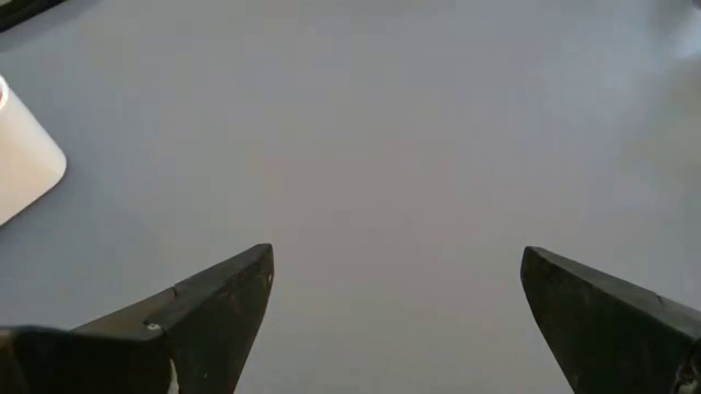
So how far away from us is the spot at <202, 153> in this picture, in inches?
roughly 11.3 in
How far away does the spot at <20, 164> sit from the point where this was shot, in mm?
roughly 219 mm
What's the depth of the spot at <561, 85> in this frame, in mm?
roughly 378 mm
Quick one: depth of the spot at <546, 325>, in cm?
roughly 8.3 cm
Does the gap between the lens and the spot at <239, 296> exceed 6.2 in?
no
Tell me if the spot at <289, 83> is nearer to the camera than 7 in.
no
